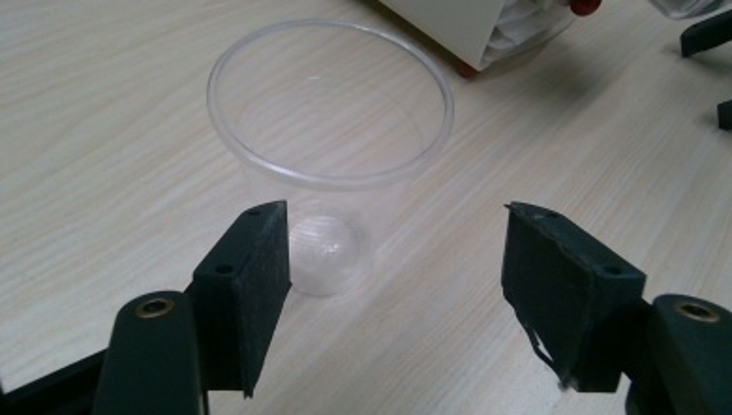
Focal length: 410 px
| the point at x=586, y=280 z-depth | 72mm |
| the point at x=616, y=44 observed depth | 337mm |
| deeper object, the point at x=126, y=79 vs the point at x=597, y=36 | the point at x=597, y=36 |
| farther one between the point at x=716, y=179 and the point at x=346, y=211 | the point at x=716, y=179 |
